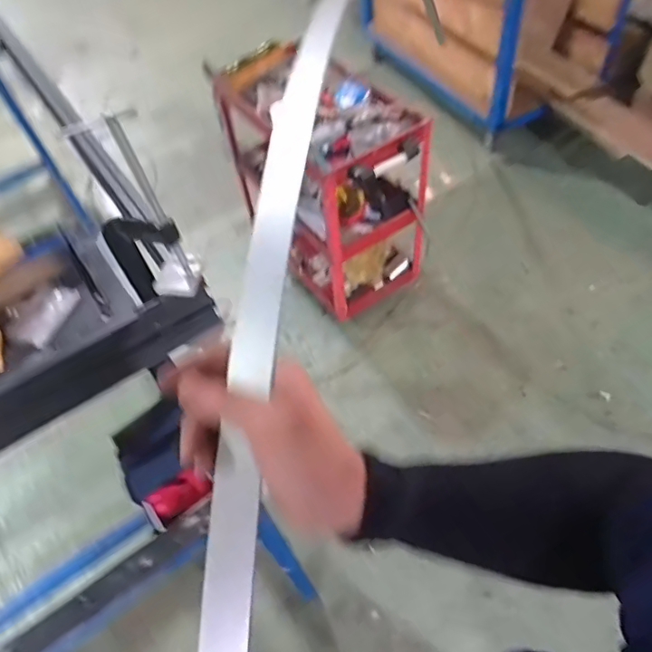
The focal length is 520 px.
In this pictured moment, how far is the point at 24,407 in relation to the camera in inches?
33.91

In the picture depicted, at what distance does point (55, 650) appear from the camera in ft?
2.271

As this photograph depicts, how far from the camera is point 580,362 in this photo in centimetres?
174.8

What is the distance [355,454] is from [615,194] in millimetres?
2502

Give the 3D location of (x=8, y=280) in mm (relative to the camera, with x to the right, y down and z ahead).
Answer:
(-700, -101, 1144)

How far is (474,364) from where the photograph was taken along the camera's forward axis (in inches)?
69.06

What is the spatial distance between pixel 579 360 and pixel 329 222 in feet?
3.204

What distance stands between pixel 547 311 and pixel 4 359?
5.312ft

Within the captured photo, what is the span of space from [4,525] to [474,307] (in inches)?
67.52

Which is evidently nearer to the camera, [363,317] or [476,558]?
[476,558]

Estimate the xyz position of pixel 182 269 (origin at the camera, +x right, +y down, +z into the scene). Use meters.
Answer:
(-0.230, -0.091, 0.831)

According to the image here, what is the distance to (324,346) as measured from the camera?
1807 millimetres

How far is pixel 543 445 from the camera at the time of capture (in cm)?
155.7

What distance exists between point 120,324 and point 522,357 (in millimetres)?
1334

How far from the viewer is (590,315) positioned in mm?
1792

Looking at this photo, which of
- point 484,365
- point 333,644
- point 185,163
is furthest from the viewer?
point 185,163

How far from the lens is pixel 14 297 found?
115.3 cm

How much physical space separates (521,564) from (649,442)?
1.454 m

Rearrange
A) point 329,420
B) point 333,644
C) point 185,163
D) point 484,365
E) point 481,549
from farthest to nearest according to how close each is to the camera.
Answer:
point 185,163, point 484,365, point 333,644, point 481,549, point 329,420

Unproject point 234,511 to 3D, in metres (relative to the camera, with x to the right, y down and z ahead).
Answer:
(-0.051, 0.103, 0.290)

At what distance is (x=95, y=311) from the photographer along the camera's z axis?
3.666 ft

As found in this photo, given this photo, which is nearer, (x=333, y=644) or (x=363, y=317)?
(x=333, y=644)
